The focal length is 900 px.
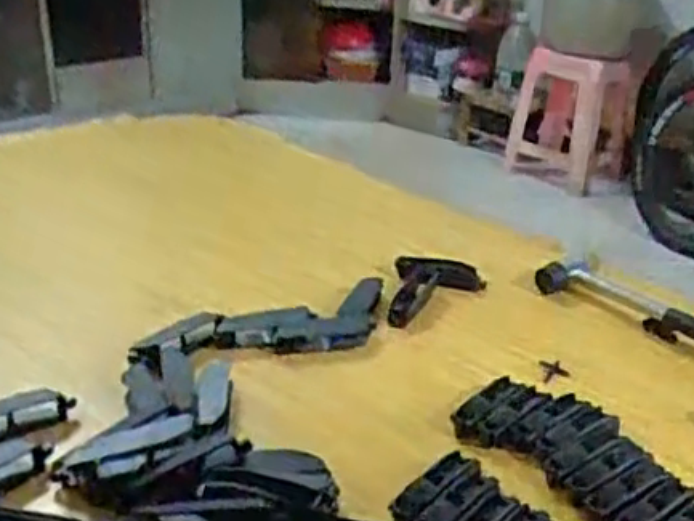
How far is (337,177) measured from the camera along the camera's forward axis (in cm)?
96.0

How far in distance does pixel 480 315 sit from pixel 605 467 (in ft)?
0.681

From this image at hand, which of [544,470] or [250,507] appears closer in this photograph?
[250,507]

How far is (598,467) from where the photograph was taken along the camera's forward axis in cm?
51.0

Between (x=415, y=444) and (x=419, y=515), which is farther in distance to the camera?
(x=415, y=444)

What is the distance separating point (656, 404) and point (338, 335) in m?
0.225

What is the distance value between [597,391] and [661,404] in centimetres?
4.4

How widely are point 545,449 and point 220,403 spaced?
0.662ft

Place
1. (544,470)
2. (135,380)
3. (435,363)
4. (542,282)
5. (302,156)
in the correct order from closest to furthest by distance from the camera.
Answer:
1. (544,470)
2. (135,380)
3. (435,363)
4. (542,282)
5. (302,156)

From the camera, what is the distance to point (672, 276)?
2747mm

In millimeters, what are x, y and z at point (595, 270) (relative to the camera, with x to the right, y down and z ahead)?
(206, 8, 730)

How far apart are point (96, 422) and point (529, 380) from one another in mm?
281

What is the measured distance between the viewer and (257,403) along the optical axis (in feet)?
1.879

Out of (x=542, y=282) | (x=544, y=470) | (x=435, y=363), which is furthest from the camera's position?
(x=542, y=282)

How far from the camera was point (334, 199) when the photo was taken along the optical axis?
0.994 metres

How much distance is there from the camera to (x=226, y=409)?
0.567 meters

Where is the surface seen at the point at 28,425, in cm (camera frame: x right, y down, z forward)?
(-18.1, 9.6, 55.1)

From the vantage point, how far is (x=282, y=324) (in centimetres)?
63.5

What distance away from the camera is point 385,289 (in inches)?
29.22

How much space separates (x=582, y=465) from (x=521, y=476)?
0.122 feet

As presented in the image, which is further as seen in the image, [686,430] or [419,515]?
[686,430]

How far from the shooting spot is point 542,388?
597 mm

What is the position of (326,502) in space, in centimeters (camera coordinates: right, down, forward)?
(-1.0, 12.3, 45.9)
